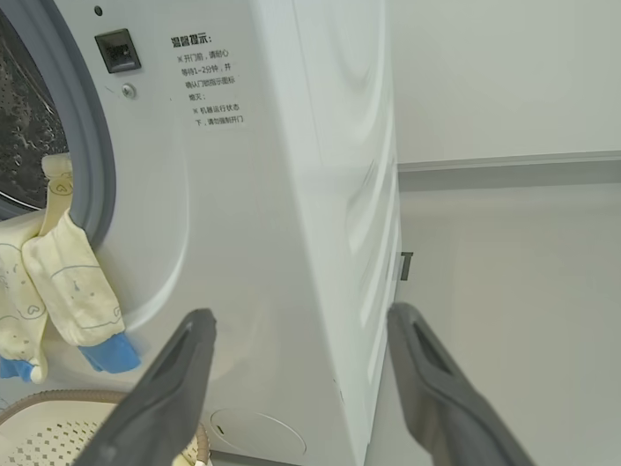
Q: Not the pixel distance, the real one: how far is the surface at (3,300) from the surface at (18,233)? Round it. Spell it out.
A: eight centimetres
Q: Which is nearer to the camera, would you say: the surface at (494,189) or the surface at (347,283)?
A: the surface at (347,283)
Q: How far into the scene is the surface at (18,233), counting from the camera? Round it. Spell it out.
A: thirty-nine centimetres
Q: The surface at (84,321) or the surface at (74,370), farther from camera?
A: the surface at (74,370)
